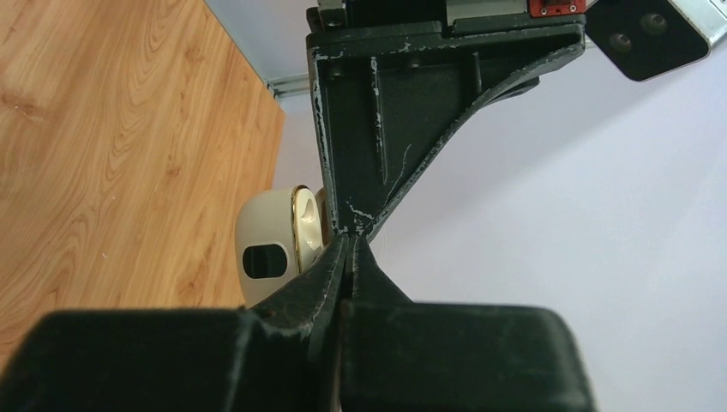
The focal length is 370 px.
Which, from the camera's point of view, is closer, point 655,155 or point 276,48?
point 655,155

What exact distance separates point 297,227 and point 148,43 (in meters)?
0.474

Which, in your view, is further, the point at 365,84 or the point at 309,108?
the point at 309,108

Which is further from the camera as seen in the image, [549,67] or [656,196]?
[656,196]

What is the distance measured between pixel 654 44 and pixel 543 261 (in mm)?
466

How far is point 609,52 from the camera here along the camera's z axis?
0.160 meters

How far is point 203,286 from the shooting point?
540mm

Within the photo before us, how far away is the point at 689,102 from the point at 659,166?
0.433 ft

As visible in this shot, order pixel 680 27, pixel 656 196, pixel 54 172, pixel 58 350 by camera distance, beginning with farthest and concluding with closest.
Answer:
1. pixel 656 196
2. pixel 54 172
3. pixel 680 27
4. pixel 58 350

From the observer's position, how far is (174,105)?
1.669 feet

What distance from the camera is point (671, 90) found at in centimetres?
61.0

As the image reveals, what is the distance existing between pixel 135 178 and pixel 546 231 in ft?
1.909

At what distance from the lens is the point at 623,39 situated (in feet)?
0.498

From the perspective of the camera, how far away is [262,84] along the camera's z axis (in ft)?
2.447

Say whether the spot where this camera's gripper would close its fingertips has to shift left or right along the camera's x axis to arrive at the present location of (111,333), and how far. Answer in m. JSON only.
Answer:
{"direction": "left", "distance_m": 0.017}

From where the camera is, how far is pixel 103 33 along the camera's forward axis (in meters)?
0.412

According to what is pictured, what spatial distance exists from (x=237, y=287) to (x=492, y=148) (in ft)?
1.659

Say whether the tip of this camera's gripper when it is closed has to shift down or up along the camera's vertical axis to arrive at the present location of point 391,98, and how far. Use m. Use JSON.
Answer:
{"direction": "up", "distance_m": 0.059}

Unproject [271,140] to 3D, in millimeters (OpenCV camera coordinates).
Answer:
(-184, -132, 765)

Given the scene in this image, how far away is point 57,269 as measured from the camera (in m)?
0.349

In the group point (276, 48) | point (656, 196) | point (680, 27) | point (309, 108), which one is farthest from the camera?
point (309, 108)

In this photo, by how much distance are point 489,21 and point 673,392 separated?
0.556 metres

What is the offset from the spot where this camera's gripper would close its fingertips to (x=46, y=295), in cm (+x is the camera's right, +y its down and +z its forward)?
(-28.6, 6.8, 19.0)

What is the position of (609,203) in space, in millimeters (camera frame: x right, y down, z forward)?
(386, 0, 562)

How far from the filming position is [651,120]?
0.599m

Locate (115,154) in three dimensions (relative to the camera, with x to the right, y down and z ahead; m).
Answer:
(-0.280, -0.057, 0.417)

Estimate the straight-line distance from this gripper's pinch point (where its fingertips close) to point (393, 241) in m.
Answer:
0.488
